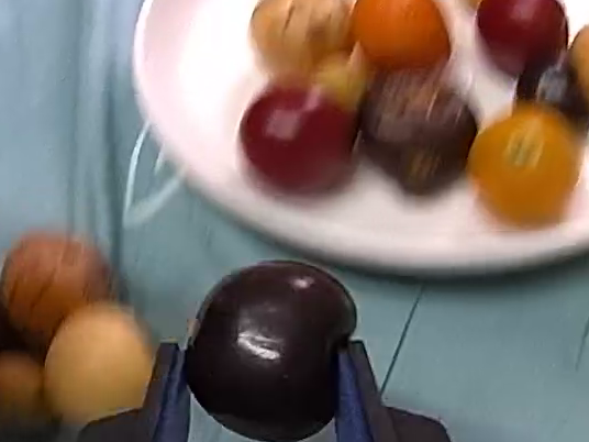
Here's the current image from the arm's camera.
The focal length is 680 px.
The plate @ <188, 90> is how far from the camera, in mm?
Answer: Approximately 275 mm.
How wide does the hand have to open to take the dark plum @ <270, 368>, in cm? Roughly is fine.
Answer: 3 cm or so.
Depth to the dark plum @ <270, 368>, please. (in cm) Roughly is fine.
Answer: Close to 11 cm.
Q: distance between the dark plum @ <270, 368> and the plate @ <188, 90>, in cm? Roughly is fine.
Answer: It comes to 18 cm.
